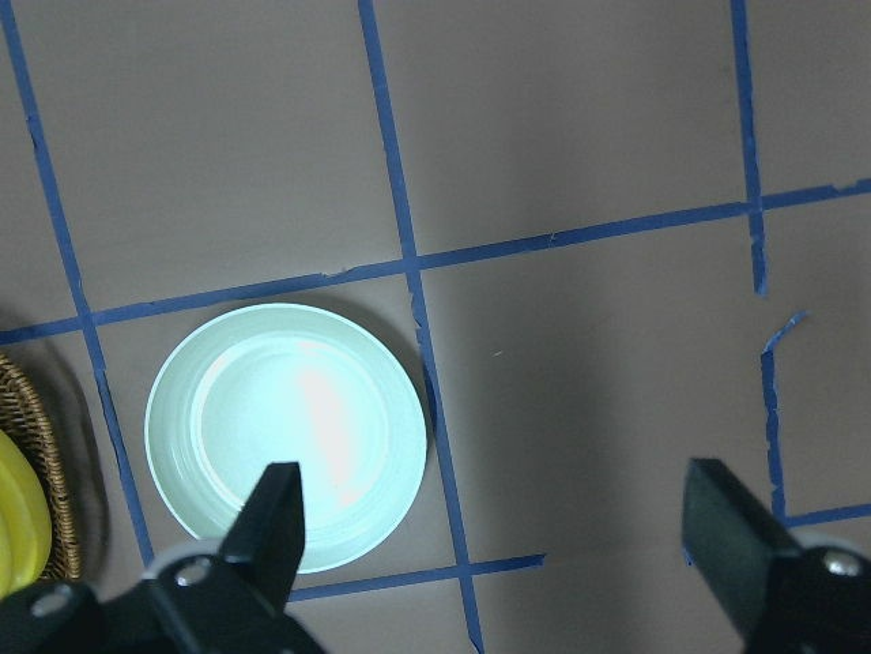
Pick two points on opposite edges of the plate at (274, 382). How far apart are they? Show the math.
Real size: about 19.8 cm
Edge pixels: (152, 387), (421, 477)
Apparent size = sqrt((421 - 152)^2 + (477 - 387)^2) = 284 px
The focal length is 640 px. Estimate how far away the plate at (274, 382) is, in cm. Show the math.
Depth = focal length * real size / apparent size = 640 * 19.8 / 284 = 44.6 cm
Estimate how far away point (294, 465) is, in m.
0.139
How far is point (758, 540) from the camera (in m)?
0.111
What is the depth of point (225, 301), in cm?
45.3
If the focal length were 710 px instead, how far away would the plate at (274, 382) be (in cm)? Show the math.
Depth = focal length * real size / apparent size = 710 * 19.8 / 284 = 49.5 cm
